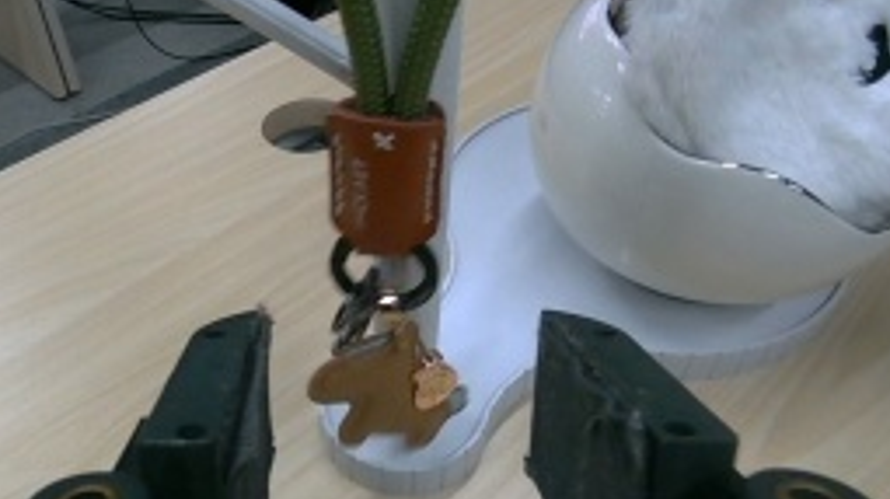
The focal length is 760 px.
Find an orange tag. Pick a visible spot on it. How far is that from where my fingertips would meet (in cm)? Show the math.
Where the fingertips would meet: at (410, 368), depth: about 11.4 cm
Orange tag: at (385, 148), depth: about 16.1 cm
Ahead = object depth - fingertip depth = 16.1 - 11.4 = 4.7 cm
Right of the fingertips: about -0.1 cm
Down from the fingertips: about -4.3 cm
Distance = sqrt(ahead^2 + right^2 + down^2) = sqrt(4.7^2 + (-0.1)^2 + (-4.3)^2) = 6.4 cm
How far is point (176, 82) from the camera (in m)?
1.684
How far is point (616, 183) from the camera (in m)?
0.239
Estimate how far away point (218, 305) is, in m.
0.312
